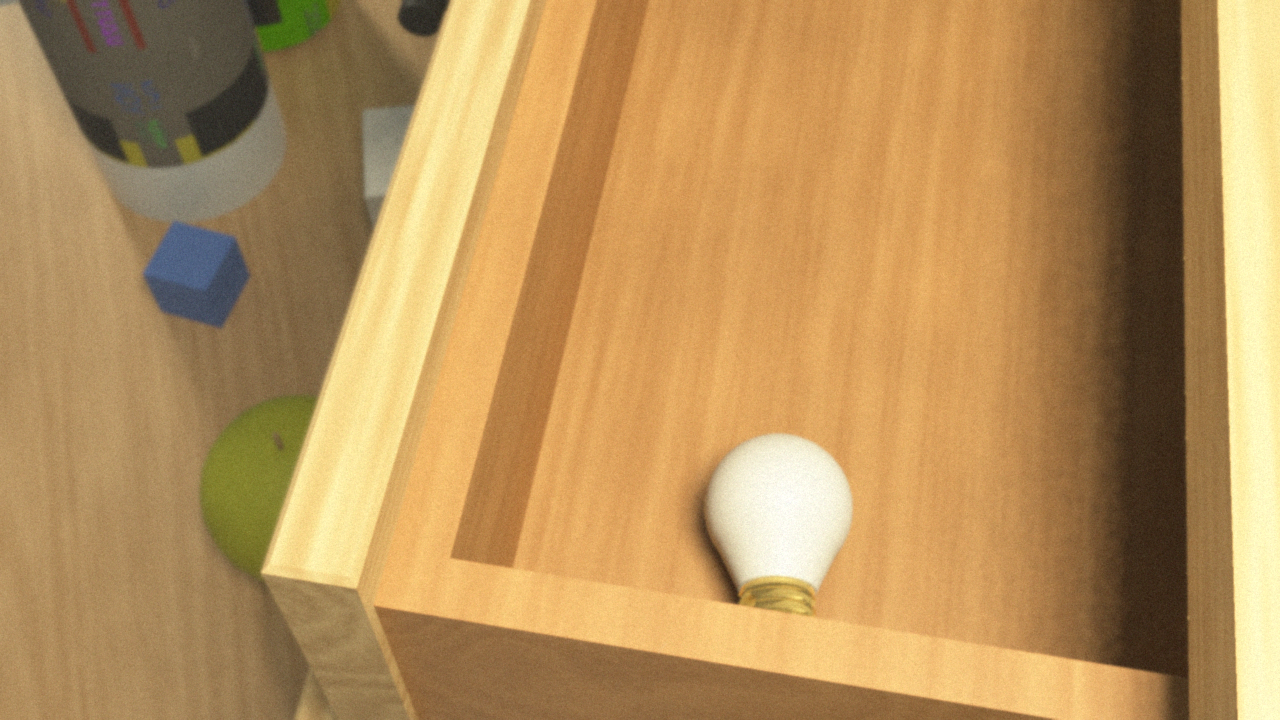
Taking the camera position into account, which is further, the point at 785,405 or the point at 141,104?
the point at 141,104

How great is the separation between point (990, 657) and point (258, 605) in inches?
18.52

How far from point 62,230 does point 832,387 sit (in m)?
0.541

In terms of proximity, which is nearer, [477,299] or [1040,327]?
[477,299]

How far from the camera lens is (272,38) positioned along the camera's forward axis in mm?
755

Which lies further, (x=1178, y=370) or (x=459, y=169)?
(x=1178, y=370)

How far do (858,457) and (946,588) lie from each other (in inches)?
1.06

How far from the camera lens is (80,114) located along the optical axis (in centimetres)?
66.4

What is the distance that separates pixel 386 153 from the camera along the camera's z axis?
2.202ft

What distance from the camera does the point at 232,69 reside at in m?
0.660

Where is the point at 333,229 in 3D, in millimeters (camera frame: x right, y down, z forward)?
(-142, -61, 711)

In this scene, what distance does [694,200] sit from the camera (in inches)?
11.38

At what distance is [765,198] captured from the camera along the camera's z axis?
28.9cm

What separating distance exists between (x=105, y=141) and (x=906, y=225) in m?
0.484

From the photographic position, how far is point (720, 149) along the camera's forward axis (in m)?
0.296

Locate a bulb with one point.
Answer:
(778,520)

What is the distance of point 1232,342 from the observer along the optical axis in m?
0.180

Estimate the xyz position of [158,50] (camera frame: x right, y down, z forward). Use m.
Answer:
(-0.195, -0.126, 0.622)
